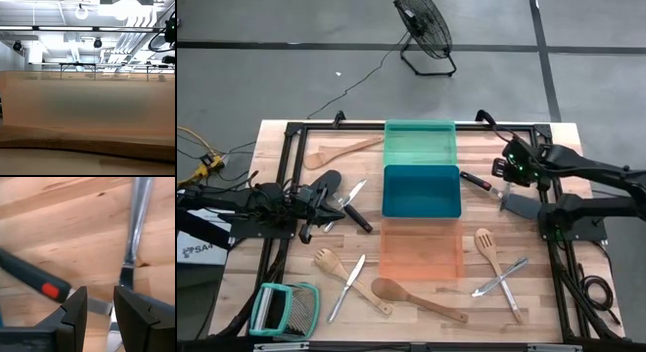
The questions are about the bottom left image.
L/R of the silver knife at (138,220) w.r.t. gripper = right
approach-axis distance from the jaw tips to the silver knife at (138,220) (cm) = 7.7
